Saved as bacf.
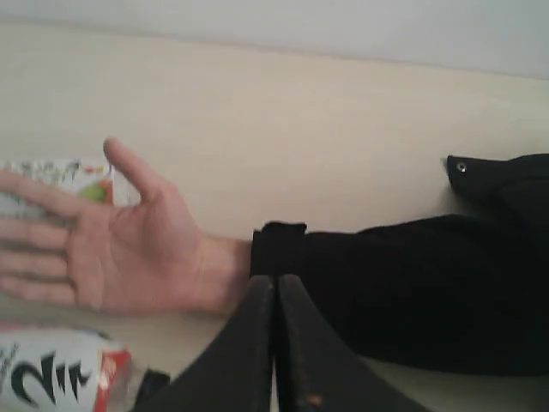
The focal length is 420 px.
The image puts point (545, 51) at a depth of 56.2 cm.
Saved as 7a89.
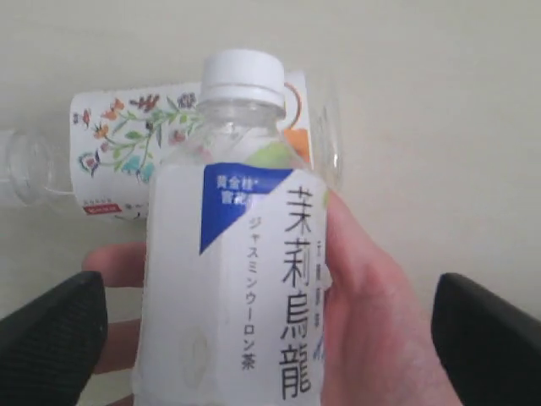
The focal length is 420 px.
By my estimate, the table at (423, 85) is 25.9 cm from the camera.
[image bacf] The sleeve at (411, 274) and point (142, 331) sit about 23.1 cm from each other.
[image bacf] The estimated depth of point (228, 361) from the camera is 7.5 cm.
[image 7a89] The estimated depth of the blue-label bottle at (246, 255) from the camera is 10.6 cm.
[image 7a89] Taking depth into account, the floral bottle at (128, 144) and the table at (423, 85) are 17.8 cm apart.
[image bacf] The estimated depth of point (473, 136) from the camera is 53.0 cm.
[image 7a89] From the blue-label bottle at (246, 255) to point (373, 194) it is 15.7 cm.
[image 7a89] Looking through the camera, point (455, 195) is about 24.5 cm away.
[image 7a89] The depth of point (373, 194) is 24.7 cm.
